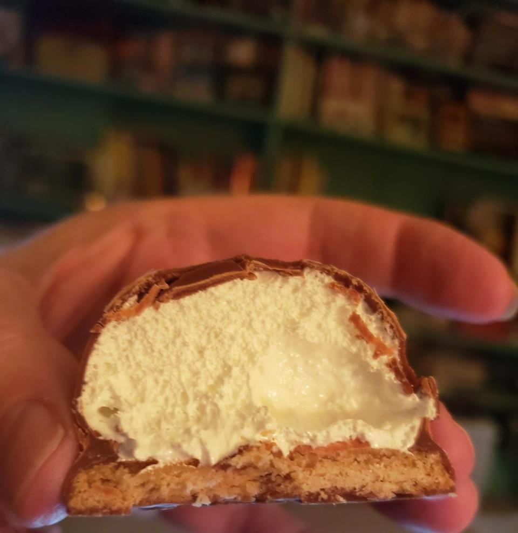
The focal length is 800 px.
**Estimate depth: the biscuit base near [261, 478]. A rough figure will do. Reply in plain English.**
The camera sees the biscuit base near [261, 478] at a depth of 12 cm.

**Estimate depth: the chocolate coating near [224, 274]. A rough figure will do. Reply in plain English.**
The camera sees the chocolate coating near [224, 274] at a depth of 11 cm.

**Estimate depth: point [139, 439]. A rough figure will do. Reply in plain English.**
The camera sees point [139, 439] at a depth of 11 cm.

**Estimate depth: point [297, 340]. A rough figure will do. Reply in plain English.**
The camera sees point [297, 340] at a depth of 12 cm.

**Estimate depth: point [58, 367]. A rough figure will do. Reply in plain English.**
The camera sees point [58, 367] at a depth of 12 cm.

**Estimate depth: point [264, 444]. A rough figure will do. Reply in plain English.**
The camera sees point [264, 444] at a depth of 11 cm.

